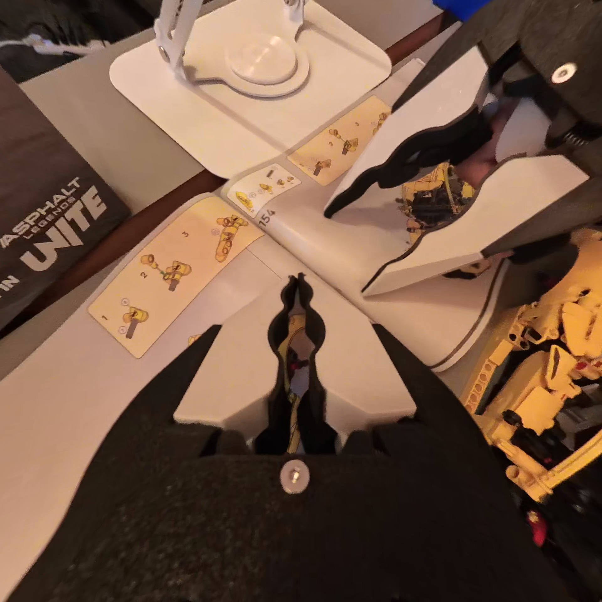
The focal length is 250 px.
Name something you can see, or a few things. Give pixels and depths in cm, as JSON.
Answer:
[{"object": "open instruction booklet", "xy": [312, 241], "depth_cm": 17.5}]

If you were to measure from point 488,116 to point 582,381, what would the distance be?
0.153 meters

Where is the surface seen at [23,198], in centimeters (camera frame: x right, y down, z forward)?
(-13.4, -5.0, 12.3)

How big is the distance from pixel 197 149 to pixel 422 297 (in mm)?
204

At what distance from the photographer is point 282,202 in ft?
0.589

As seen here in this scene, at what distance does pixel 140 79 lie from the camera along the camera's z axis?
213mm

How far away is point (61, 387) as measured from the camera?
14.2cm

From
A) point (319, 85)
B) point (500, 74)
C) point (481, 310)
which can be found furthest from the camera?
point (319, 85)

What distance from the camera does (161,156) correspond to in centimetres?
19.8

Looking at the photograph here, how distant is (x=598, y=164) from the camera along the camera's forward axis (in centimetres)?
9.1

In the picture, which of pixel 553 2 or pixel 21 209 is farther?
pixel 21 209

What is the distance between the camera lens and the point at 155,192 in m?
0.188

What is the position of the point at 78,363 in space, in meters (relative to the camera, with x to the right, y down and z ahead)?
(-0.128, 0.036, 0.145)

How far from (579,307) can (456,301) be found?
5.9 cm

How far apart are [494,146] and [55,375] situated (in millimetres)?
278

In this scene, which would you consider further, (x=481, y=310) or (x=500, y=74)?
(x=481, y=310)

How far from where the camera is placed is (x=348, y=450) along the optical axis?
0.058 m

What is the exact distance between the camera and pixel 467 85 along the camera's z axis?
0.373ft
